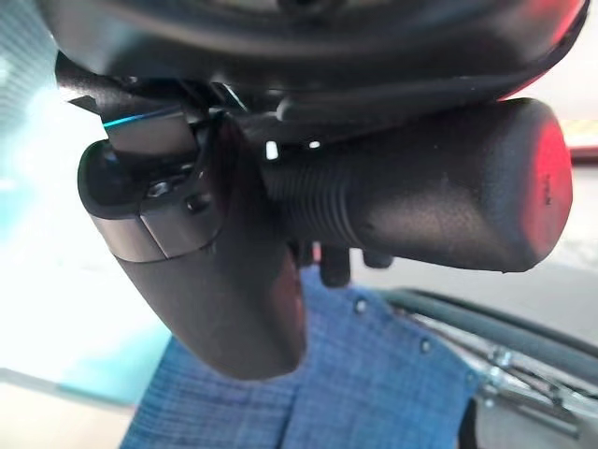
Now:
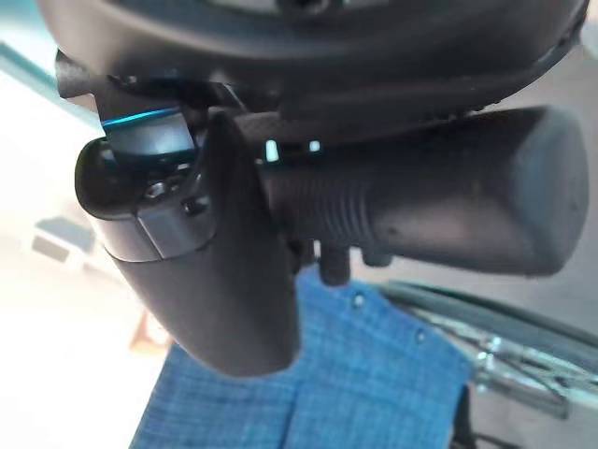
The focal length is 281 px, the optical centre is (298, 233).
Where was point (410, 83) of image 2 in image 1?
on the gripper
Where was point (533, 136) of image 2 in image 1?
moved
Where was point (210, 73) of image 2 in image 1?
on the gripper
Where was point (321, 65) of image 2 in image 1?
on the gripper
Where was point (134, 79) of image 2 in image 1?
on the gripper
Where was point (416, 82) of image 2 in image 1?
on the gripper
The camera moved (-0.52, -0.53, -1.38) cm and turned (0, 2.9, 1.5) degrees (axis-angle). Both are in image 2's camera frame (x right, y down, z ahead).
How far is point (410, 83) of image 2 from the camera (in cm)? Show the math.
Match in image 1: it moves with the camera, so can't triangulate
Estimated depth ≈ 4.6 cm
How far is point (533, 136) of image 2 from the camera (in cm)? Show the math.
Match in image 1: it moved, so can't triangulate
Estimated depth ≈ 4.5 cm
